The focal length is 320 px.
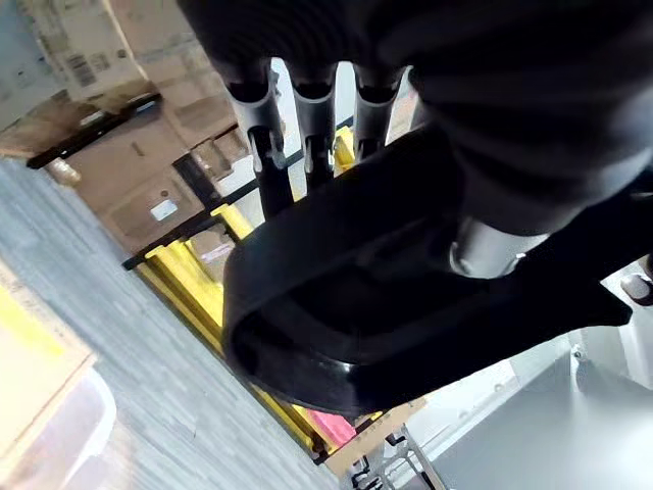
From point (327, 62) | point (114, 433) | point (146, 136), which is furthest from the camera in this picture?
point (146, 136)

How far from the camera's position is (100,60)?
1.024 meters

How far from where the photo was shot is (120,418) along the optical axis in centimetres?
91.0

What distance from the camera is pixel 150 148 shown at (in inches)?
56.84

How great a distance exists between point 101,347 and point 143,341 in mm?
214

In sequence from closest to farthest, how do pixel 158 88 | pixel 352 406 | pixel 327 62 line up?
pixel 327 62, pixel 352 406, pixel 158 88

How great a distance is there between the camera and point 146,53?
3.481 ft

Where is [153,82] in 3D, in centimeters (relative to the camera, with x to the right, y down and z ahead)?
(-66.9, -67.4, 117.7)

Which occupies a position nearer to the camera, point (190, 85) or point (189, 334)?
point (190, 85)

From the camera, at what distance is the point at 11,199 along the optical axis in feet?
3.356

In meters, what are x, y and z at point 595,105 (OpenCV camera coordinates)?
(0.046, -0.028, 0.055)

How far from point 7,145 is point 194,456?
4.264 feet

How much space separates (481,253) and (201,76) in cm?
147.0

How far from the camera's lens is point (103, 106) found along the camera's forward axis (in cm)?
121.9

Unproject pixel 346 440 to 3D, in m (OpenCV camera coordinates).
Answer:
(0.078, 1.096, 1.967)

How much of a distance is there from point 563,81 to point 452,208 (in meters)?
0.067

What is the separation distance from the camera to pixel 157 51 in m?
1.067

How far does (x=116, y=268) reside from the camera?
4.427 feet

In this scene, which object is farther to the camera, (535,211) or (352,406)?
(352,406)

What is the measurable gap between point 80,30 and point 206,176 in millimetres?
660

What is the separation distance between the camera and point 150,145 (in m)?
1.441

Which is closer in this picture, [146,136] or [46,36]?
[46,36]

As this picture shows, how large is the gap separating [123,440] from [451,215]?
1097 mm
